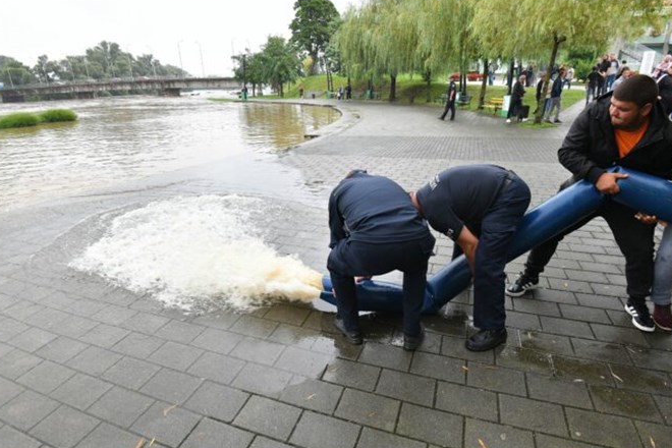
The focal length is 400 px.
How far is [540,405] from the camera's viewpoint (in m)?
2.30

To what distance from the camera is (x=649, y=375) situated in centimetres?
250

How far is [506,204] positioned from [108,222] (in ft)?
17.4

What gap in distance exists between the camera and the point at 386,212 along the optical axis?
2377 mm

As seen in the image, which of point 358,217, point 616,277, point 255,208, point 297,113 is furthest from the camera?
point 297,113

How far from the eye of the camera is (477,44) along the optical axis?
18.2 m

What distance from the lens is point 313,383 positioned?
256cm

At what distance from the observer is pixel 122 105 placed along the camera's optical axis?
4848cm

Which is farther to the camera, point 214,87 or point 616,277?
point 214,87

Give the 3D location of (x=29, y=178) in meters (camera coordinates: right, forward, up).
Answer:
(-8.13, 10.66, 1.21)

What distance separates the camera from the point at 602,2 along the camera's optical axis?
7674mm

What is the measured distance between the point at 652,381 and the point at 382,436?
173 cm

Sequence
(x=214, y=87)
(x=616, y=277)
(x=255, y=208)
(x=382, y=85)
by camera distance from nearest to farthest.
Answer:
1. (x=616, y=277)
2. (x=255, y=208)
3. (x=382, y=85)
4. (x=214, y=87)

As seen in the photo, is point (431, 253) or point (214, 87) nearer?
point (431, 253)

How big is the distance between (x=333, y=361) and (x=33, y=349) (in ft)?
7.40

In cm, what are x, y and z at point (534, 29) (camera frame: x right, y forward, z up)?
(627, 1239, 617)

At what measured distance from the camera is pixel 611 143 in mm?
2702

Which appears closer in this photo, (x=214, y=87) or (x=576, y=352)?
(x=576, y=352)

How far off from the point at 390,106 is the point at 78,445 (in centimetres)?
2731

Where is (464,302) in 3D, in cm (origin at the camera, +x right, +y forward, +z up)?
(111, 344, -68)

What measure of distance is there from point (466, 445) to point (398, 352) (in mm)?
803

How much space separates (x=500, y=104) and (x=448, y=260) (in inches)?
731

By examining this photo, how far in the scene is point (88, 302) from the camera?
3.62 m
